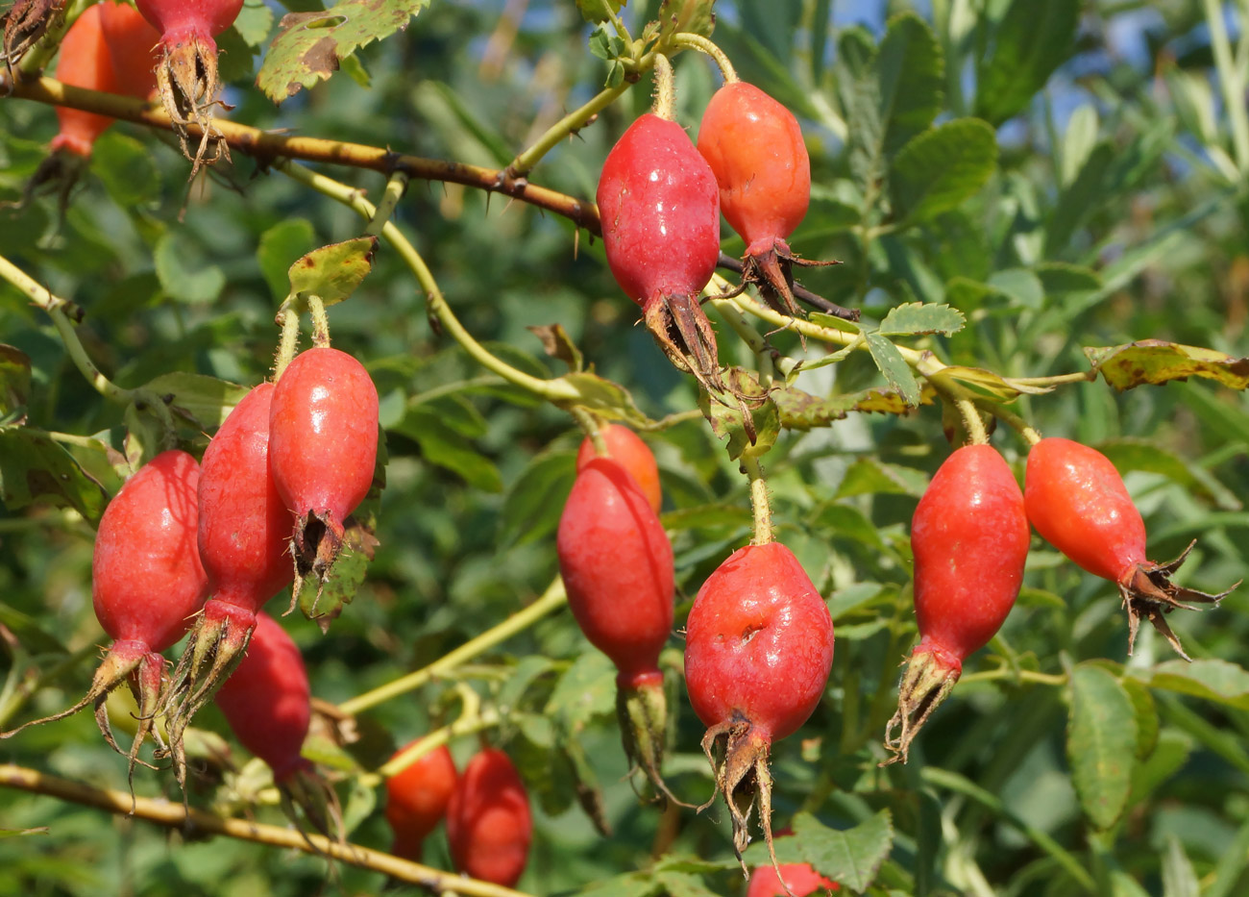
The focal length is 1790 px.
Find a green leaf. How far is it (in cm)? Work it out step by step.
Position in the image: (1100, 743)
Opposite edges: (1097, 666), (1106, 827)
Size in pixels = sqrt((1106 - 1097)^2 + (827 - 666)^2) = 161 px
Real size: about 1.9 cm
Depth = focal length * real size / size in pixels = 1790 * 1.9 / 161 = 21.1 cm
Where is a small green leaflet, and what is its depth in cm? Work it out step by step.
Position in the image: (330, 272)
Opposite edges: (281, 307), (376, 245)
Size in pixels = sqrt((376 - 281)^2 + (307 - 245)^2) = 113 px
Real size: about 1.1 cm
Depth = focal length * real size / size in pixels = 1790 * 1.1 / 113 = 17.4 cm
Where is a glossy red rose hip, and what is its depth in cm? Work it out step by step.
Position in the image: (958, 577)
Opposite edges: (903, 759), (993, 450)
Size in pixels = sqrt((993 - 903)^2 + (759 - 450)^2) = 322 px
Real size: about 3.1 cm
Depth = focal length * real size / size in pixels = 1790 * 3.1 / 322 = 17.2 cm
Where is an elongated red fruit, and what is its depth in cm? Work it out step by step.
Position in the image: (232, 555)
Opposite edges: (180, 780), (266, 383)
Size in pixels = sqrt((266 - 180)^2 + (780 - 383)^2) = 406 px
Real size: about 3.8 cm
Depth = focal length * real size / size in pixels = 1790 * 3.8 / 406 = 16.8 cm
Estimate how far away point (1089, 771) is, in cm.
21.0
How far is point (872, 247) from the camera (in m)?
0.252
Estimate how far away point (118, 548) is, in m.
0.169
